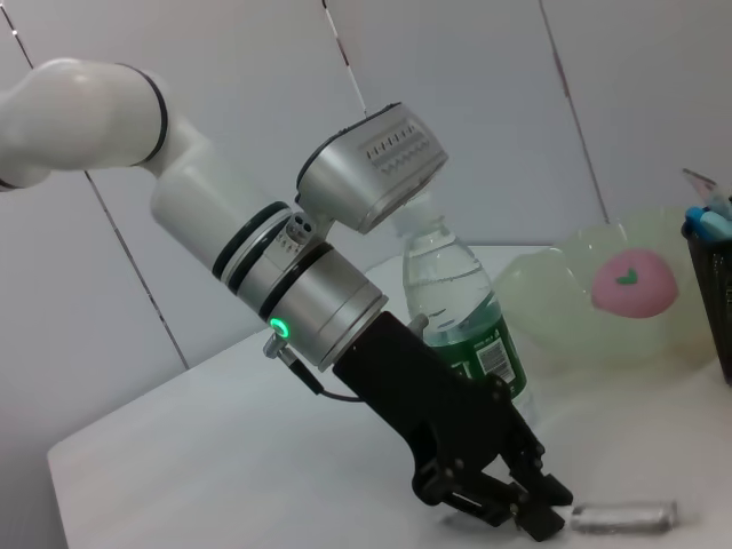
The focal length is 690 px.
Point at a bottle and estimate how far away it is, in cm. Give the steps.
Position in the image: (448, 288)
Edges: (426, 327), (496, 301)
Span in pixels = √((496 − 426)² + (327 − 301)²) = 75 px
Actual span ≈ 5.0 cm
Distance = focal length × actual span ÷ span in pixels = 690 × 5.0 ÷ 75 = 46.0 cm
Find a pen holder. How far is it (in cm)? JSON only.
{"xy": [710, 256], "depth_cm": 39.3}
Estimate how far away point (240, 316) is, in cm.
101.3
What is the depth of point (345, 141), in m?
0.354
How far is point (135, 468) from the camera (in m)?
0.695
